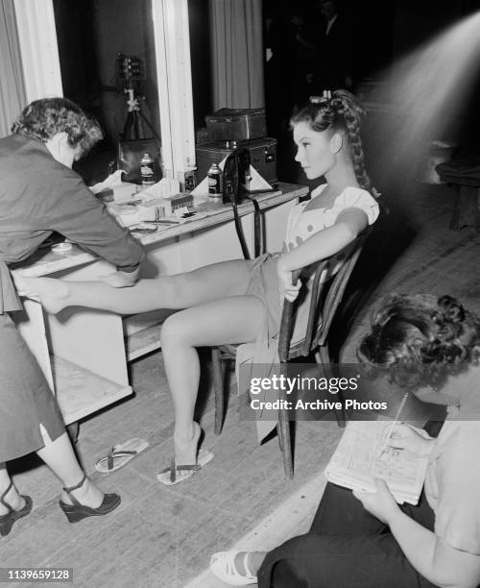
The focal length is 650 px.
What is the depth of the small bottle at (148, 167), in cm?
297.3
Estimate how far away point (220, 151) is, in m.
3.049
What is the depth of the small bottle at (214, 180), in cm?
282.4
